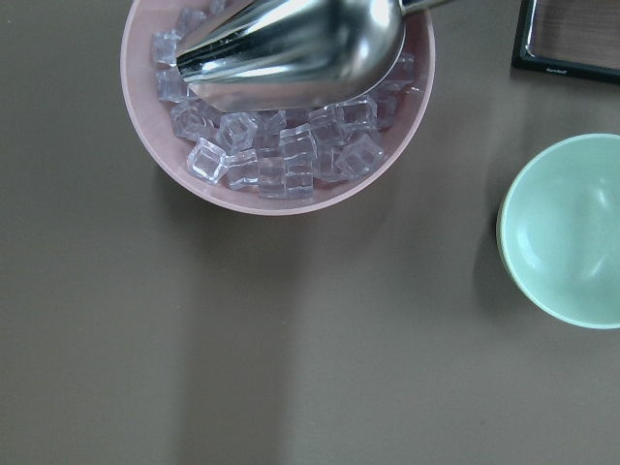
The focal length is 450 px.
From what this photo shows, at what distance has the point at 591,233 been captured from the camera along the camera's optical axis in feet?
1.170

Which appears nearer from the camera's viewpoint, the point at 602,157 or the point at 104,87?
the point at 602,157

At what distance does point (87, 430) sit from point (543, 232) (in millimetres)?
414

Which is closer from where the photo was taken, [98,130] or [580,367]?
[580,367]

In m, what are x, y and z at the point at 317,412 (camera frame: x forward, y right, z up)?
(0.370, 0.005, -0.150)

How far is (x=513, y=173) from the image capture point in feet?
1.210

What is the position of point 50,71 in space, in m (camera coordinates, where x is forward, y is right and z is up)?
(0.392, -0.228, 0.140)

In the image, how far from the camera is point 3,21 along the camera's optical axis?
0.395 metres

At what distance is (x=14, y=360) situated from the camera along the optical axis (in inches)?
15.15

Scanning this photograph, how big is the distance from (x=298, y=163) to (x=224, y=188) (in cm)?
5.7

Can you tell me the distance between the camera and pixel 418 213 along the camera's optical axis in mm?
372

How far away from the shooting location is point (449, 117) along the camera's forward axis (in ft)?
1.224

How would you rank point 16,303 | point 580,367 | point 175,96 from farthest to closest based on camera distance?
point 16,303 → point 580,367 → point 175,96

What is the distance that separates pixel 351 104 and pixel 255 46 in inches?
2.91

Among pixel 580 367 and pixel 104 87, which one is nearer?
pixel 580 367

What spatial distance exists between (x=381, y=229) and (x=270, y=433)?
0.193m

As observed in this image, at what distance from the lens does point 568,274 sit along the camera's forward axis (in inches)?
14.06

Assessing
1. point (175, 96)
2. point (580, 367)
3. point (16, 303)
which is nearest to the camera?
point (175, 96)

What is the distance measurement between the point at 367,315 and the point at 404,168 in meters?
0.126

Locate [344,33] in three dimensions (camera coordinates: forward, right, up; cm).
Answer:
(26.6, 2.0, 11.8)

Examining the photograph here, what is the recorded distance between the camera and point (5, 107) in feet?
1.288

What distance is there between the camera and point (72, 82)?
39.0cm

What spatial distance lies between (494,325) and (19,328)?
402 millimetres
